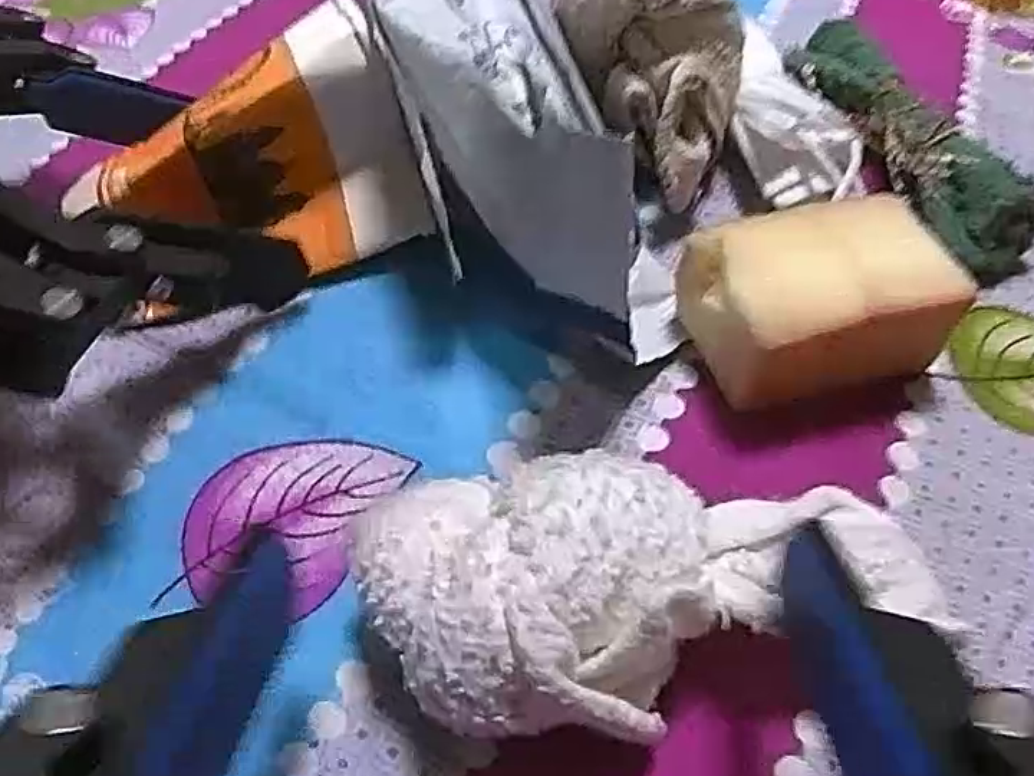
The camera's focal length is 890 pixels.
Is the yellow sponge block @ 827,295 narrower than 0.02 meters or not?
nope
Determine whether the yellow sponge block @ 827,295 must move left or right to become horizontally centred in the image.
left
